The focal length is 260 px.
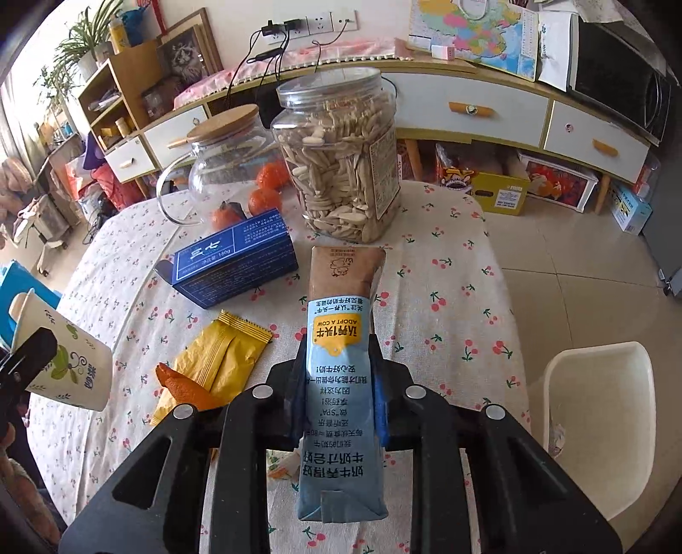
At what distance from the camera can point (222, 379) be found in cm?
18.2

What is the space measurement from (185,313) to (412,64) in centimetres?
69.6

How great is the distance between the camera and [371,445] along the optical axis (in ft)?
0.248

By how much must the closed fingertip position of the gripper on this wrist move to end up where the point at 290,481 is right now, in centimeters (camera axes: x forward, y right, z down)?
(0.8, -3.6, 10.1)

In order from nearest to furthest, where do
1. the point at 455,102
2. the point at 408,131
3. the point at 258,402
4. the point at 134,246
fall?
1. the point at 258,402
2. the point at 134,246
3. the point at 455,102
4. the point at 408,131

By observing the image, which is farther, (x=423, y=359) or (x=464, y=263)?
(x=464, y=263)

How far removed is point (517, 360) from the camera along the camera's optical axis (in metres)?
0.166

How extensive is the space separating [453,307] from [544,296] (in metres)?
0.514

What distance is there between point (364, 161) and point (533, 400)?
0.921ft

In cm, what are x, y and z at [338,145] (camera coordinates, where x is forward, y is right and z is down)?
(17.6, -0.2, -9.8)

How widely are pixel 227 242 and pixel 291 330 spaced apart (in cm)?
8.9

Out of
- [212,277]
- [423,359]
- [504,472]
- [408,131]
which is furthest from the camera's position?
[408,131]

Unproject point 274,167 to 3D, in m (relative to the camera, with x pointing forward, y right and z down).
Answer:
(0.249, -0.069, -0.115)

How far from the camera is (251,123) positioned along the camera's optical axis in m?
0.220

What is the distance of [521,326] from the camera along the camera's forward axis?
48.0 centimetres

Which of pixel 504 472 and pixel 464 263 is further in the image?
pixel 464 263

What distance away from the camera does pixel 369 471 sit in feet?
0.227

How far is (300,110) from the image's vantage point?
16.8cm

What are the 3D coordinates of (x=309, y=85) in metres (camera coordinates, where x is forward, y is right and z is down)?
(0.162, -0.025, -0.149)

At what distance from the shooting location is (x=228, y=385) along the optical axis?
17.9cm

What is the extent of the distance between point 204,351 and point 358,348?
16.0 centimetres

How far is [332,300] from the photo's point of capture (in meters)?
0.107

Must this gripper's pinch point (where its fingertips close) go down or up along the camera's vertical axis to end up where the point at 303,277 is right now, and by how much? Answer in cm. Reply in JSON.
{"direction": "up", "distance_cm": 3.8}

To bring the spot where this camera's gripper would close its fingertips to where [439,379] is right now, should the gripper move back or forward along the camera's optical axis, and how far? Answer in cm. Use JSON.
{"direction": "forward", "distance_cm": 3.8}

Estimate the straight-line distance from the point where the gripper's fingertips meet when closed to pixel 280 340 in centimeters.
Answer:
9.1

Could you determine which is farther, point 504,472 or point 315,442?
point 315,442

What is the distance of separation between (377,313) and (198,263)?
15.1 cm
